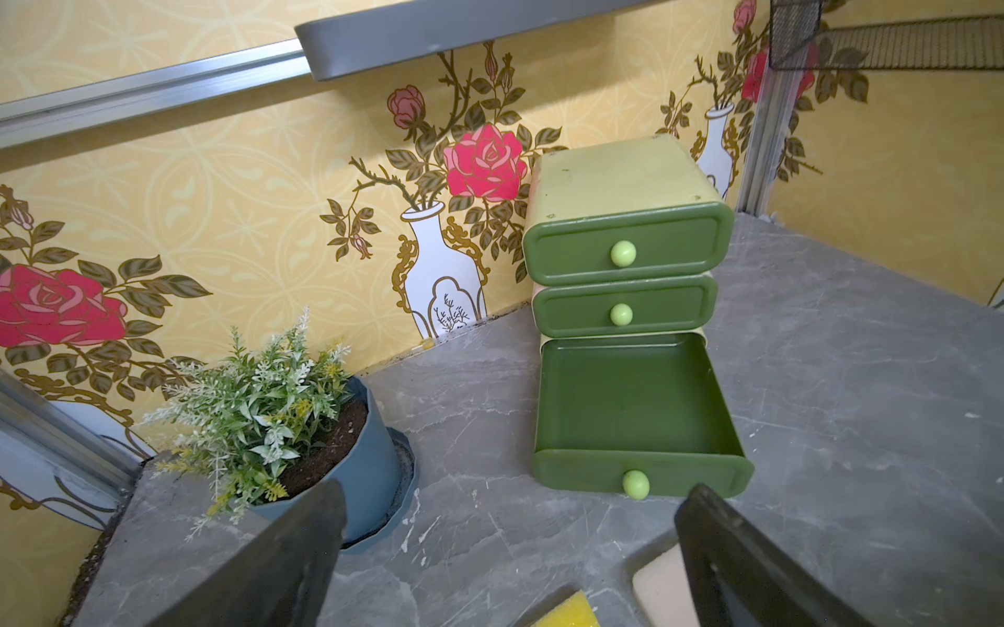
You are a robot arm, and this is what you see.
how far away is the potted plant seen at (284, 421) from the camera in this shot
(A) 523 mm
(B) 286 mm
B
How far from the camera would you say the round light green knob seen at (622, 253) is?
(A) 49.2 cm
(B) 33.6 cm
B
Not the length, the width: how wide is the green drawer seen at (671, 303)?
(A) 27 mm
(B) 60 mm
B
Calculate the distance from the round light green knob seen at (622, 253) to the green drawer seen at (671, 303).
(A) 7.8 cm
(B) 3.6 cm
A
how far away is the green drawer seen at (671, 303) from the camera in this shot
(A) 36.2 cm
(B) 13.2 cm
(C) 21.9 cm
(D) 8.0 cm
A
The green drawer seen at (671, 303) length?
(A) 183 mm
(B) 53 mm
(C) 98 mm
A
